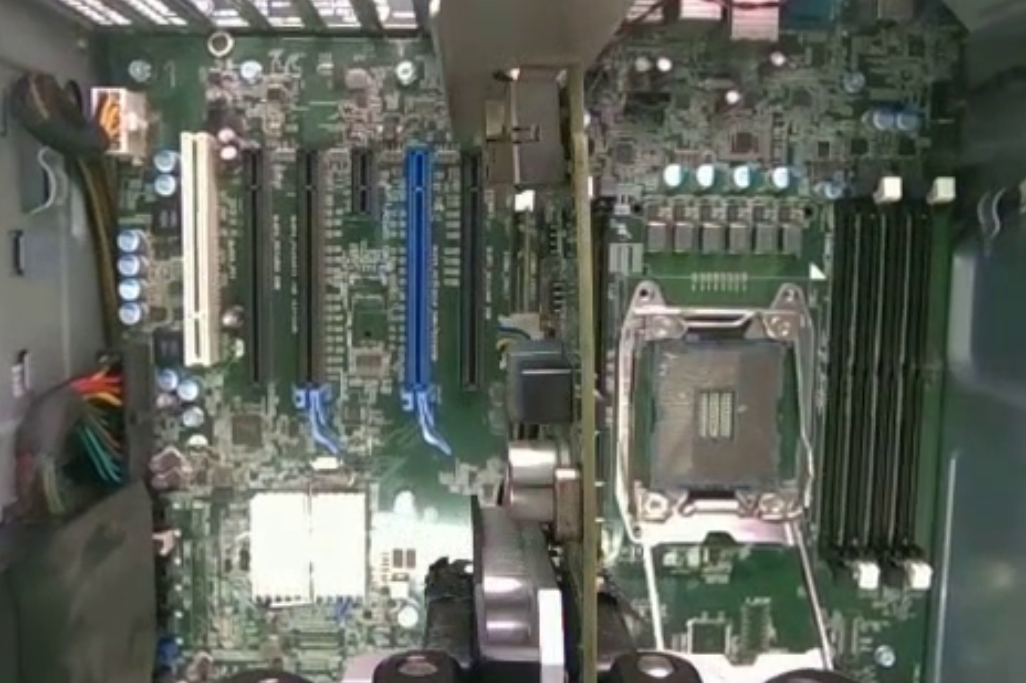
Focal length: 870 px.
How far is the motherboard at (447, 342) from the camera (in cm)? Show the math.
True size ≈ 31.2 cm
Endpoints: (136, 343), (941, 341)
Size in the image = √((941 - 136)² + (343 - 341)²) = 805 px
Distance = focal length × true size / size in the image = 870 × 31.2 / 805 = 33.7 cm
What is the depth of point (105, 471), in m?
0.312
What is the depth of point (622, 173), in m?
0.332
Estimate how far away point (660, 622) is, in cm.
34.5
